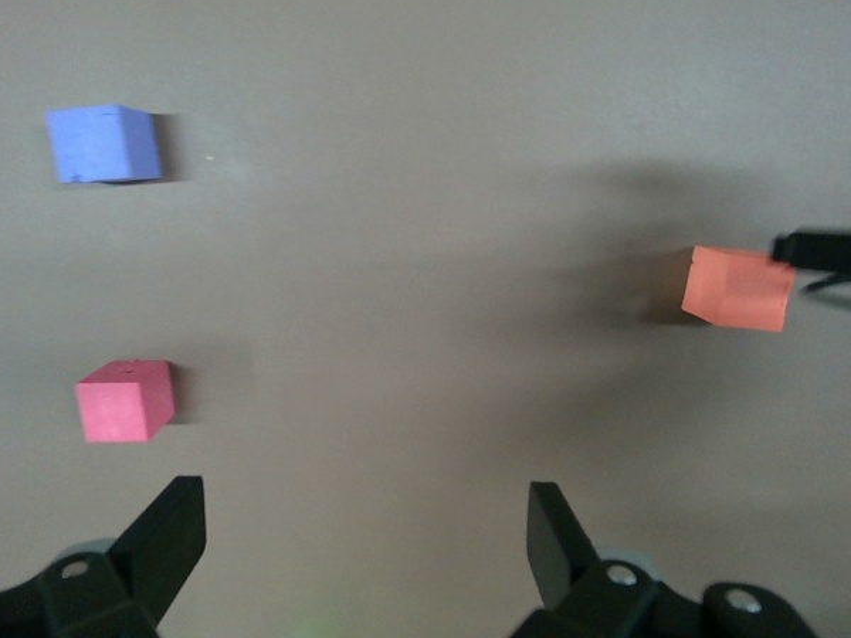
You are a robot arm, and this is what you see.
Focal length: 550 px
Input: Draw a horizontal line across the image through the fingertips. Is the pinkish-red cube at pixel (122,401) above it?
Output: yep
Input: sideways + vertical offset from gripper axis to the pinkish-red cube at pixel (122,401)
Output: left by 24.7 centimetres / down by 5.8 centimetres
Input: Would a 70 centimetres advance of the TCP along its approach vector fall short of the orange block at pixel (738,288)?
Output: nope
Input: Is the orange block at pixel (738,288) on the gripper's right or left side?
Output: right
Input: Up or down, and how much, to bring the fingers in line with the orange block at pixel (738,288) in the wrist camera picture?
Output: up by 4.9 centimetres
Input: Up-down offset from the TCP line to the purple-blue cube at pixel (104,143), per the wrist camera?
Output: up by 16.9 centimetres
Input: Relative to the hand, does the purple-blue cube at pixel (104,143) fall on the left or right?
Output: left
